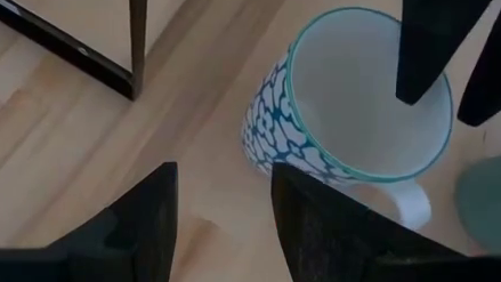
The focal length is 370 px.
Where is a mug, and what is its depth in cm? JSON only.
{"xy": [330, 125], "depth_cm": 19.5}
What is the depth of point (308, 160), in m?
0.173
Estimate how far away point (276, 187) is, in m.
0.102
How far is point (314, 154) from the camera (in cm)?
16.6
